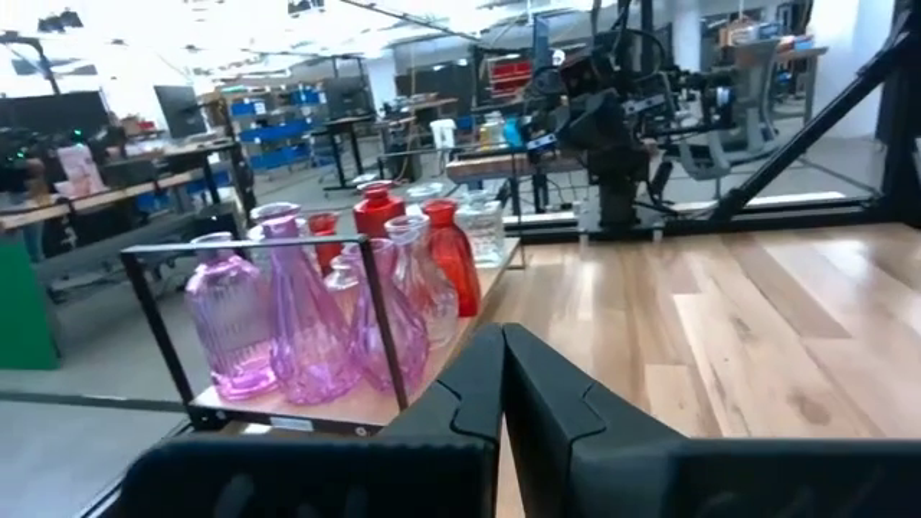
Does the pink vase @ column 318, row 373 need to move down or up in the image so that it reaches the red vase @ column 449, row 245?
up
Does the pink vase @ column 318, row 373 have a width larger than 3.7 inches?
Nope
